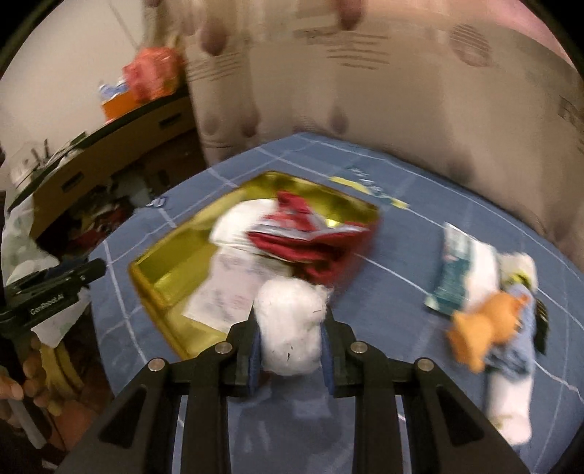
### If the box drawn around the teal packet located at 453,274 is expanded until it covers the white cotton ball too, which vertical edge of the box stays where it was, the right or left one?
right

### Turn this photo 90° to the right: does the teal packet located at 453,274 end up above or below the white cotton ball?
below

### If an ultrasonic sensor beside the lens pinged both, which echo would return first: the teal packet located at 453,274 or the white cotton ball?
the white cotton ball

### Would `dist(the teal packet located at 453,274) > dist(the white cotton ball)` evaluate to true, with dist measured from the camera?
yes

